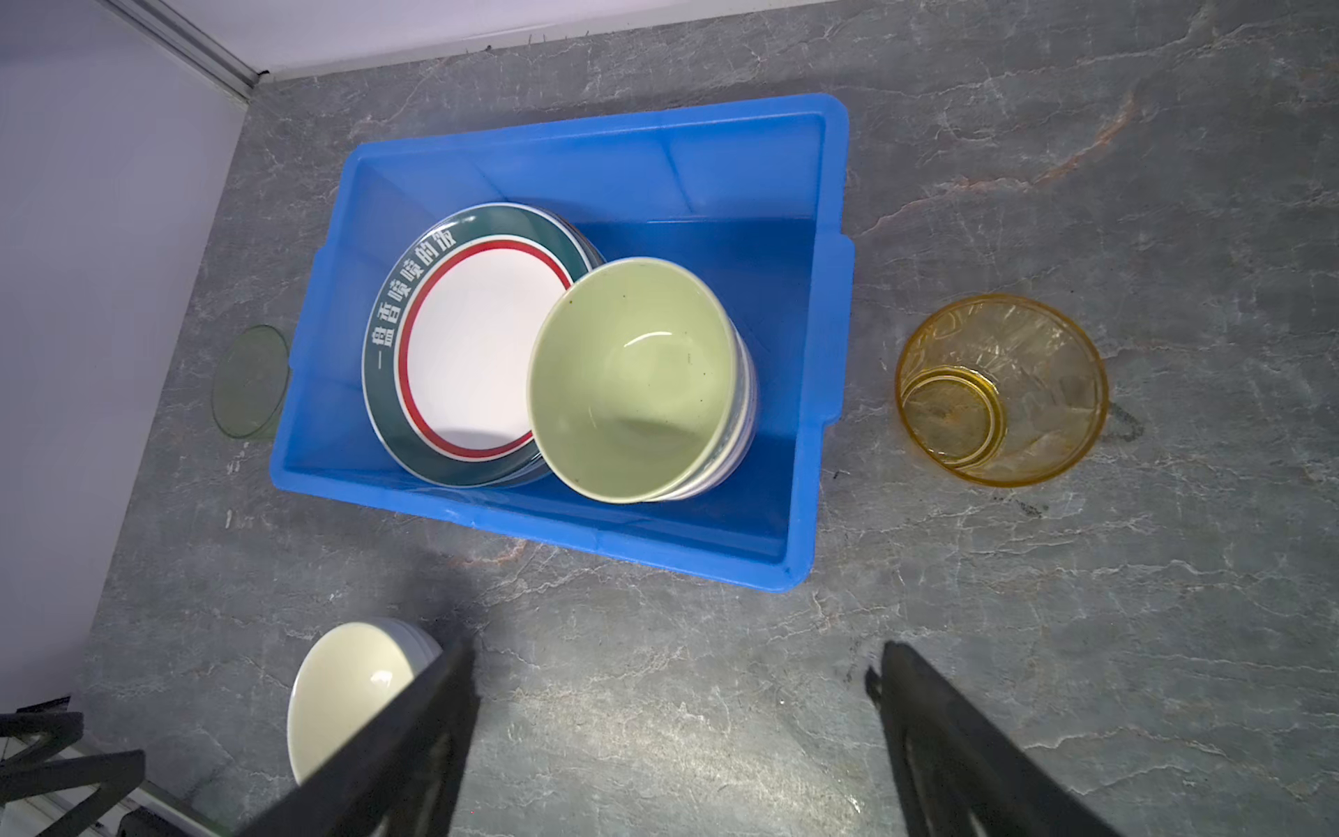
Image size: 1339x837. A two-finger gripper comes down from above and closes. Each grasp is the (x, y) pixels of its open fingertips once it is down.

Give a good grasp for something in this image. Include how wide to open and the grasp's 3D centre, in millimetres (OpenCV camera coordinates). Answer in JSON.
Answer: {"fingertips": [[902, 330], [972, 504]], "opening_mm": 90, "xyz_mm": [134, 5, 243]}

